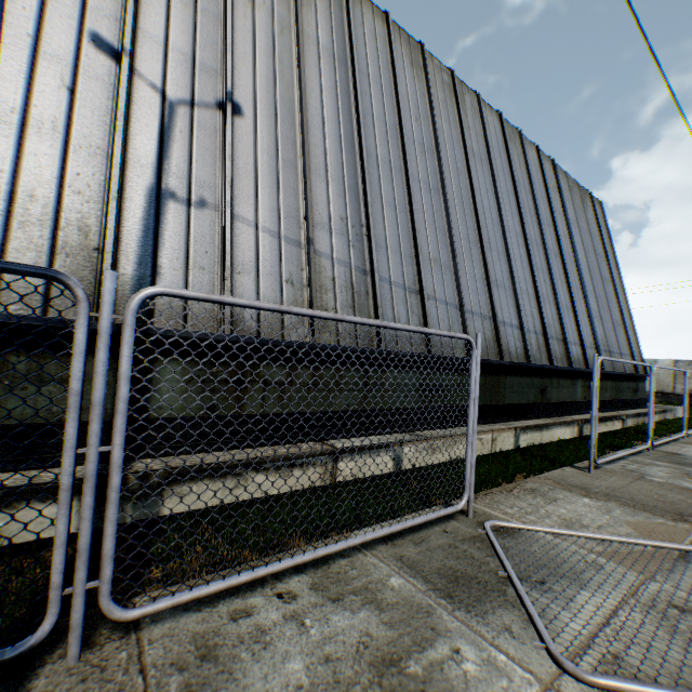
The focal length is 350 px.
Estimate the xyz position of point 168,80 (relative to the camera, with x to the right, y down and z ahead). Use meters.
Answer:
(-2.70, -4.04, 5.26)

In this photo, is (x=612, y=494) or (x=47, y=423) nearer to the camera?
(x=47, y=423)

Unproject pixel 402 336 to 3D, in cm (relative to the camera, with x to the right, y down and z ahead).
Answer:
(117, -19, 713)

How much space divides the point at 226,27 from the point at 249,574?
818 cm

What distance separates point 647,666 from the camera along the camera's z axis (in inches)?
85.4

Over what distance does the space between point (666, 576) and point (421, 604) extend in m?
2.46

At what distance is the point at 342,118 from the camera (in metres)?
7.52

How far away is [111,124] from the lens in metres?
4.63

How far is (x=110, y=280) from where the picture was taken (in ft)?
6.63

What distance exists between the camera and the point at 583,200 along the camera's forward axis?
56.6ft

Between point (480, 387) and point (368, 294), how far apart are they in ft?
13.1

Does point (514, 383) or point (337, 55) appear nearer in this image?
point (337, 55)

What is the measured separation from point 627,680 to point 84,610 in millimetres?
3138

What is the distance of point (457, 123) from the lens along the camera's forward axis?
10.8 m

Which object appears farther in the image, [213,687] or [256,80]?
[256,80]

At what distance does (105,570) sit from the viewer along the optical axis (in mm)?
2006

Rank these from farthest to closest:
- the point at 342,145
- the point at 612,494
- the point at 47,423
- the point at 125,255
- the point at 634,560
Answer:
1. the point at 342,145
2. the point at 612,494
3. the point at 125,255
4. the point at 47,423
5. the point at 634,560

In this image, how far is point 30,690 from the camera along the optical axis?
5.81 feet

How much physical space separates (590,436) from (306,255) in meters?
6.18

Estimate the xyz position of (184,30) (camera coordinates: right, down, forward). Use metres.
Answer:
(-2.63, -5.13, 5.63)

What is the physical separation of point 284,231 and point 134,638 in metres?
5.36

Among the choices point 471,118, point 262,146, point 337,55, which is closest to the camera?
point 262,146

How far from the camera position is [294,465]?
15.3ft
